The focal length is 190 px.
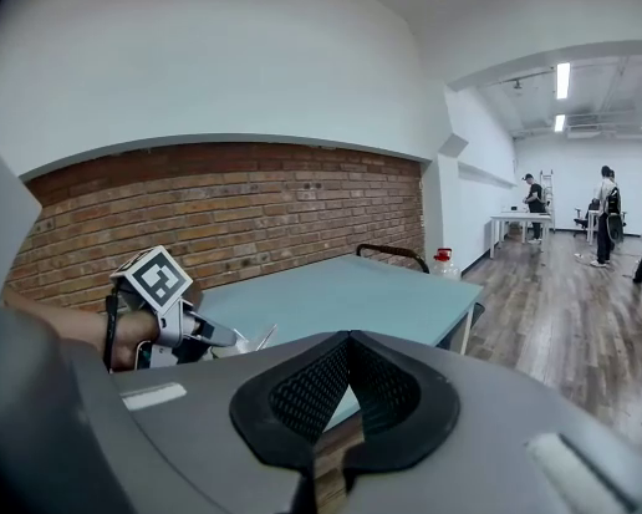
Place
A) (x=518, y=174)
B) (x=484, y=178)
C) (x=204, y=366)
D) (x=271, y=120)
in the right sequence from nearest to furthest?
(x=204, y=366) < (x=271, y=120) < (x=484, y=178) < (x=518, y=174)

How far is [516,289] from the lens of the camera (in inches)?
58.20

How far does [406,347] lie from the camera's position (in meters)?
0.09

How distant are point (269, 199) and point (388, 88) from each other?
1.18 m

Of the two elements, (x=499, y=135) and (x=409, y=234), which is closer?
(x=409, y=234)

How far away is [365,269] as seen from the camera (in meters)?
0.86

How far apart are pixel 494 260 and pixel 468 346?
2.36 meters

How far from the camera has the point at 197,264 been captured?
0.81 meters

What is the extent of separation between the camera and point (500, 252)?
2710 millimetres

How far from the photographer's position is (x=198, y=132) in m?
0.61

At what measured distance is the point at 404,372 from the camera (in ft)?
0.21

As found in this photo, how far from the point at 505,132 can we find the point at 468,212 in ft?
12.09

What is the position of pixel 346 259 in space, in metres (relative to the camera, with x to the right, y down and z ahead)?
(0.146, 0.015, 1.074)

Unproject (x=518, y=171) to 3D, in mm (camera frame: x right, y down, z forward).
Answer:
(5408, -2323, 3175)

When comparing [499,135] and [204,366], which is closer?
[204,366]

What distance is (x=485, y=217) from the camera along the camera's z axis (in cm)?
244.2

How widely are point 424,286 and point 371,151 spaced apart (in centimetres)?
95.0

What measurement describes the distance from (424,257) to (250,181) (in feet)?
5.21

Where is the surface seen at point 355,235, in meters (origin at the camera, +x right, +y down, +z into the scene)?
(0.223, -0.138, 1.206)

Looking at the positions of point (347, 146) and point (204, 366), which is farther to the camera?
point (347, 146)

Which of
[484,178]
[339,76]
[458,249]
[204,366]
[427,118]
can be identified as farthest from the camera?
[484,178]

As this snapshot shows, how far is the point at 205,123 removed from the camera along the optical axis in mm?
614

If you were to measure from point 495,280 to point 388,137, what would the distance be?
7.409 feet
